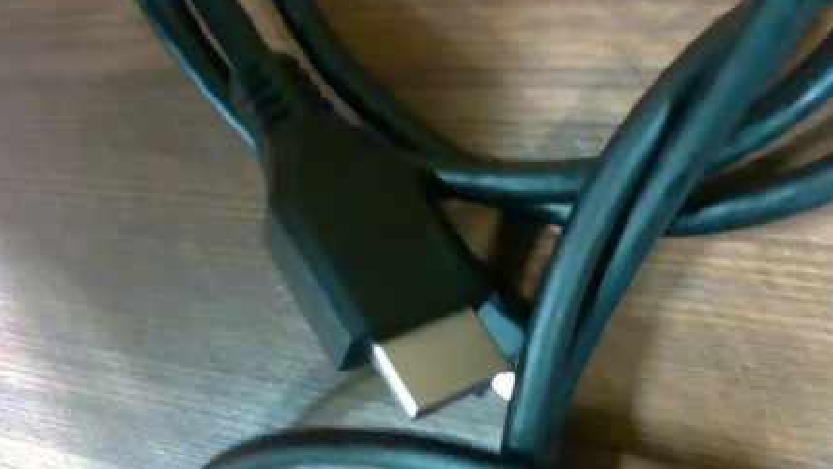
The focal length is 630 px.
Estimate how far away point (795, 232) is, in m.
0.08
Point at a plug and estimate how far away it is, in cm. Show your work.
Location: (388, 286)
Endpoints: (281, 272), (426, 190)
Span in the image = √((426 − 281)² + (272 − 190)²) = 167 px
Actual span ≈ 2.3 cm
Depth = focal length × actual span ÷ span in the image = 630 × 2.3 ÷ 167 = 8.7 cm
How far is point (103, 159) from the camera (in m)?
0.12
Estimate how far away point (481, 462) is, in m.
0.09
